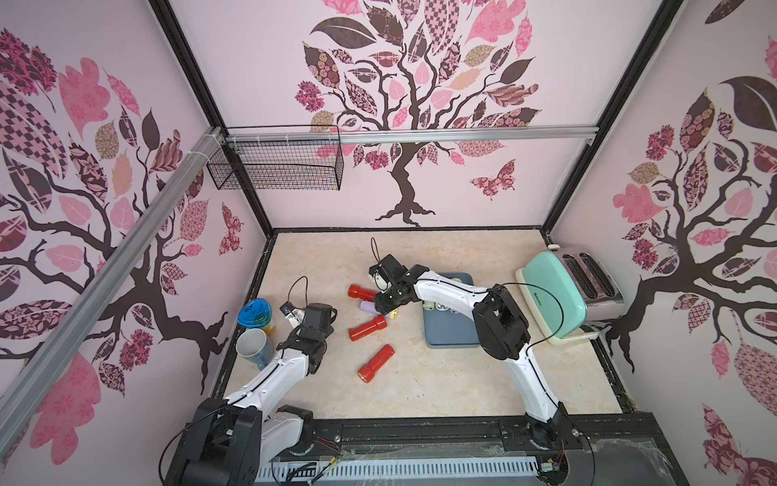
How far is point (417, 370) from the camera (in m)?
0.868
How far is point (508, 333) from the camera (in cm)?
57.1
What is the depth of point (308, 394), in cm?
83.6
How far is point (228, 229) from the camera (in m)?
0.988
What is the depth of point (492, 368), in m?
0.875
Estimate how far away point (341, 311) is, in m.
1.009
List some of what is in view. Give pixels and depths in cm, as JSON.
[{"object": "blue-lid printed cup", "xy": [256, 312], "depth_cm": 87.9}, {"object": "red flashlight", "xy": [366, 374], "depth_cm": 82.2}]
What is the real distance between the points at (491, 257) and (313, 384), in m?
0.775
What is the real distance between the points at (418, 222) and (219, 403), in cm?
97.5
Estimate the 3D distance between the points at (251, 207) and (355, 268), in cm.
47.0
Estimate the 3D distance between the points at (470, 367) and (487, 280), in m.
0.335
